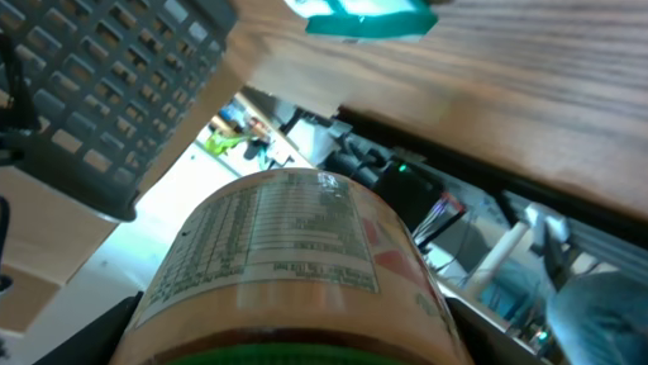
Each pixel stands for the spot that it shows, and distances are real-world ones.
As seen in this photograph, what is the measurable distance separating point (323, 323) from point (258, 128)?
2.164m

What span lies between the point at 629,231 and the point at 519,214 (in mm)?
81

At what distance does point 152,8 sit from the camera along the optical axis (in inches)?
16.15

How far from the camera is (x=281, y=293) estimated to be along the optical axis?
0.066 m

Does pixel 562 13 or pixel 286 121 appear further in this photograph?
pixel 286 121

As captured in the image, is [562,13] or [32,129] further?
[32,129]

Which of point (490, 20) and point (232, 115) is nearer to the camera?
point (490, 20)

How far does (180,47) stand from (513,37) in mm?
354

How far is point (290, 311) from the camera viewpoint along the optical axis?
64 mm

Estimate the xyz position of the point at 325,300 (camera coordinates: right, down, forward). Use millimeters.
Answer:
(0, 19, 66)

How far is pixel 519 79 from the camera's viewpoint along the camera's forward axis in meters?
0.237

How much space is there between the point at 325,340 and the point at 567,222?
0.314 meters

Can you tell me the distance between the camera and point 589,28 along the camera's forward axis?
0.579 ft

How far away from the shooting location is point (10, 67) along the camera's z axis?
0.306 meters

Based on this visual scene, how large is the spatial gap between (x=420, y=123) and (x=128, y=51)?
30.7 centimetres

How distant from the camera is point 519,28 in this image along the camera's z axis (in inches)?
7.98

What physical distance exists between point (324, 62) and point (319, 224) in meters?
0.369

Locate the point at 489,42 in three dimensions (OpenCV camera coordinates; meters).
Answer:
(0.089, -0.076, 0.226)

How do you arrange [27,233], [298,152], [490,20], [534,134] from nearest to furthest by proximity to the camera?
[490,20] → [534,134] → [27,233] → [298,152]

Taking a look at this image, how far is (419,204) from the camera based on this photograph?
392 mm

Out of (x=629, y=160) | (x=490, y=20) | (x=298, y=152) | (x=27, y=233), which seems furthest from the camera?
(x=298, y=152)

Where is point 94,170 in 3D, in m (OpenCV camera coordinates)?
(-0.247, -0.013, 0.421)

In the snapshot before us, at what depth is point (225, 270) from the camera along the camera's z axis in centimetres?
7.3
